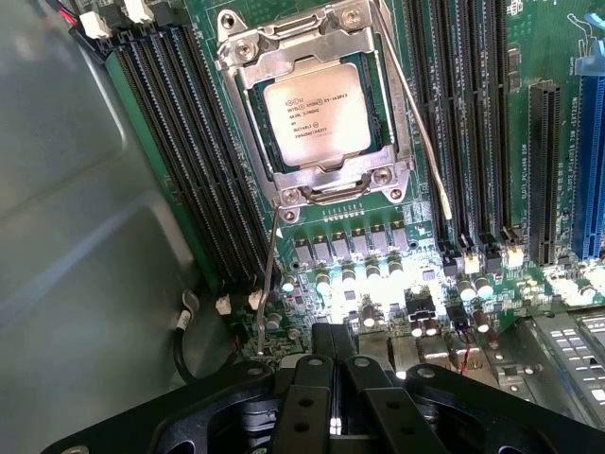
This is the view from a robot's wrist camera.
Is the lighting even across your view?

No, there are bright glare spots on the components near the gripper, while other parts are dimmer.

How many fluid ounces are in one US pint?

16 fluid ounces

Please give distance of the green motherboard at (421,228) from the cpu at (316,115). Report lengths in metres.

0.082

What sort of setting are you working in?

I'm working inside an open metal computer case with a green circuit board.

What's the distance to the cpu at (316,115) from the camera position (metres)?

0.167

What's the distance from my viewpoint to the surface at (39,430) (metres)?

0.117

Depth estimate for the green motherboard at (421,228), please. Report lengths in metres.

0.197

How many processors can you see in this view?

I can see one processor.

